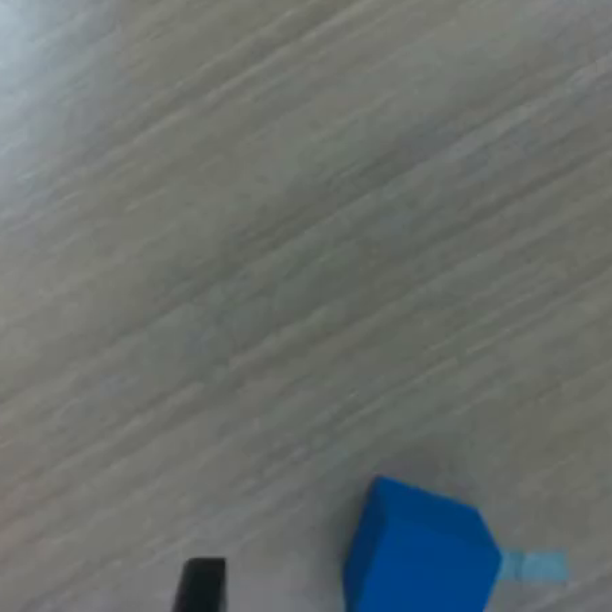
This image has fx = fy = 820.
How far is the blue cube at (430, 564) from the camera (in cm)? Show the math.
Actual size ≈ 3.2 cm
Endpoints: (354, 540), (492, 584)
Size in the image = √((492 − 354)² + (584 − 540)²) = 145 px
Distance = focal length × actual size ÷ size in the image = 820 × 3.2 ÷ 145 = 18.1 cm
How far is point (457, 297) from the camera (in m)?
0.187
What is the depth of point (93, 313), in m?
0.187
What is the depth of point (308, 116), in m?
0.181
